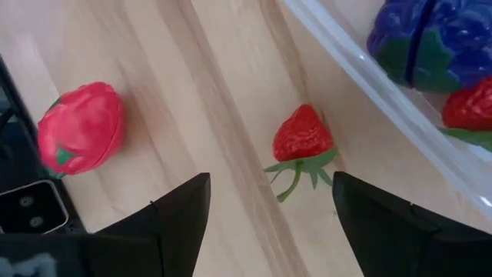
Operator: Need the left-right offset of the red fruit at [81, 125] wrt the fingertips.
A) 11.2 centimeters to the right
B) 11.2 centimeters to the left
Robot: B
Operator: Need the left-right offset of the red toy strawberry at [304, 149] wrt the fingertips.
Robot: 1.7 centimeters to the right
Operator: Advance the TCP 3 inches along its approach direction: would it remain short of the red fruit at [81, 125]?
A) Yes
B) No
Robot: B
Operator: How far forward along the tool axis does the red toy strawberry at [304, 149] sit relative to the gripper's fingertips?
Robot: 1.4 centimeters
